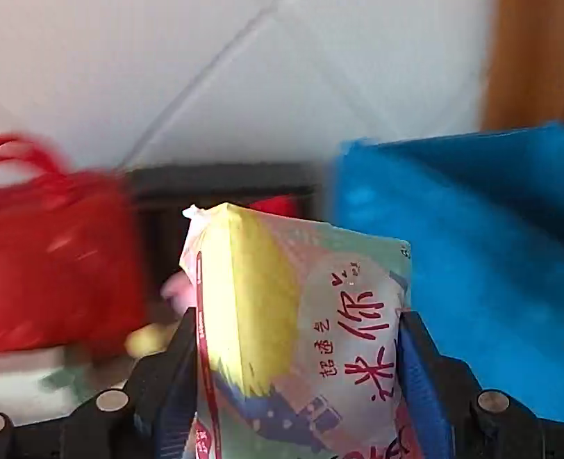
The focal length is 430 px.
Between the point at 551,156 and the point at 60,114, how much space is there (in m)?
0.713

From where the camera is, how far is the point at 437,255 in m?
0.290

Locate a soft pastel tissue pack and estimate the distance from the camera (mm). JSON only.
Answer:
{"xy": [301, 366], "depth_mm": 95}

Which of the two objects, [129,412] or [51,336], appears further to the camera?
[51,336]

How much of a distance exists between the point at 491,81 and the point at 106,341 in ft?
2.476

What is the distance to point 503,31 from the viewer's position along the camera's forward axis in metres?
0.633

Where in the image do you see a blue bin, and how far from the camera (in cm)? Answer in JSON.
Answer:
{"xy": [544, 268], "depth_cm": 22.0}

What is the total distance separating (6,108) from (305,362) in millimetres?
614

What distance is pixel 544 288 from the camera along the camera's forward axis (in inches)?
8.55

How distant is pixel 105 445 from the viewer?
64 mm

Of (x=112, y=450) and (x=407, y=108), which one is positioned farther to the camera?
(x=407, y=108)

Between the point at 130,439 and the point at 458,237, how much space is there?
0.253m

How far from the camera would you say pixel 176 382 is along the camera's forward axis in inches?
3.44

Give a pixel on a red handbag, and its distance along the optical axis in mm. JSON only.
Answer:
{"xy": [23, 254], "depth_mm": 371}

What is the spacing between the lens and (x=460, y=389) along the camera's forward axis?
82mm

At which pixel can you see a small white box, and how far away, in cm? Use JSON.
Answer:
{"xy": [23, 373], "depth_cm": 36.9}

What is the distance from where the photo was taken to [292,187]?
1.943 ft

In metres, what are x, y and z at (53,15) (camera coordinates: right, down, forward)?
(-0.319, -0.289, 0.476)

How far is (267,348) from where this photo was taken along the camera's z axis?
94 mm

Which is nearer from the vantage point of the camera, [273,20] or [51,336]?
[51,336]

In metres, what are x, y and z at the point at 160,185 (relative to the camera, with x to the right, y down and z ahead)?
(-0.169, -0.060, 0.577)
